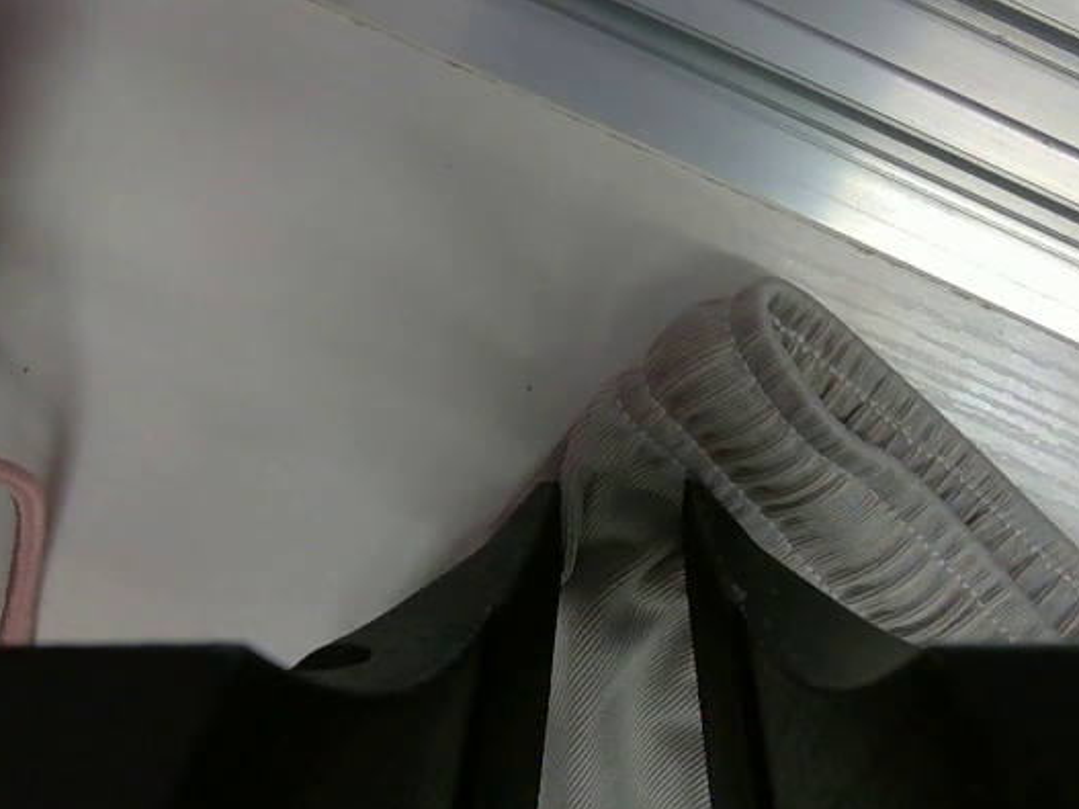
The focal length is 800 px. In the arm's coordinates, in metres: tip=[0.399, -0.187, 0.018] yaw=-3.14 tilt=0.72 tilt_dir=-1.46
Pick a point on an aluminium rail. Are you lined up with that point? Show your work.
Aluminium rail: pixel (899, 84)
Where the gripper would land, going straight down: (620, 499)
Gap right in the picture ≈ 0.050 m
Gap up in the picture ≈ 0.076 m
Picture right, in the arm's axes = (cos(yaw), sin(yaw)) = (cos(-3.14), sin(-3.14)) = (-1.000, -0.002)
Picture up, in the arm's axes = (-sin(yaw), cos(yaw)) = (0.002, -1.000)
Move = gap right × picture right + gap up × picture up = 0.050 × (-1.000, -0.002) + 0.076 × (0.002, -1.000) = (-0.050, -0.076) m
Target = tip + move = (0.399, -0.187) + (-0.050, -0.076) = (0.349, -0.263) m
Distance to move = √((-0.050)² + (-0.076)²) = 0.091 m
Lined up (within 0.02 m)? 0.091 ≥ 0.02, so no
